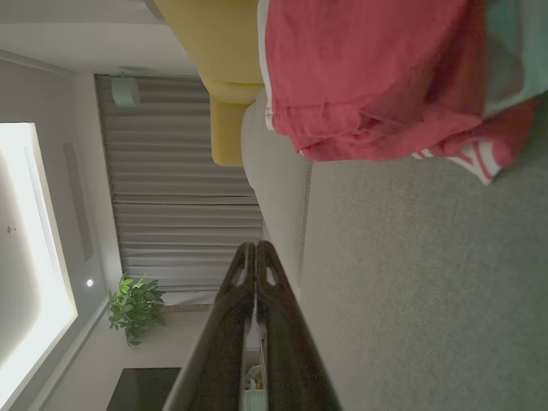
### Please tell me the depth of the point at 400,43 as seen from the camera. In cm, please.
The range from the camera to the point at 400,43 is 11cm.

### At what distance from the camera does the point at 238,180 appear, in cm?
The point at 238,180 is at a depth of 377cm.

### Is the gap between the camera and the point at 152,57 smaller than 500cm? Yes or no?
Yes

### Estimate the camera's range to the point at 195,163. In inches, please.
The distance between the lens and the point at 195,163 is 143in.

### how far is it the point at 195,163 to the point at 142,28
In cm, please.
The distance separating the point at 195,163 and the point at 142,28 is roughly 211cm.

